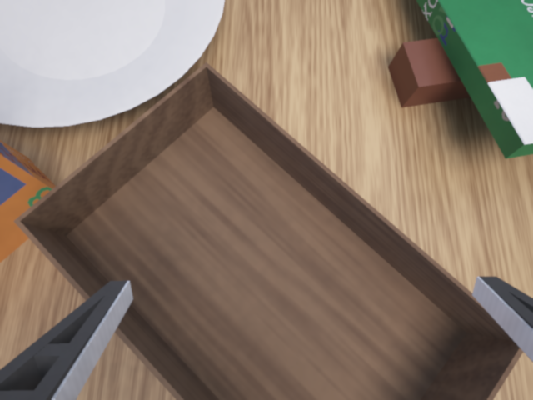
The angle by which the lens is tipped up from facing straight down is 16 degrees.
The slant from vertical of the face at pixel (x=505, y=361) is 1 degree.
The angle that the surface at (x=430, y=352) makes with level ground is 0 degrees.
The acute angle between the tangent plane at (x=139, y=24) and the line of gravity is 90 degrees.
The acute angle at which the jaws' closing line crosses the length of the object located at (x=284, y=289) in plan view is 44 degrees.
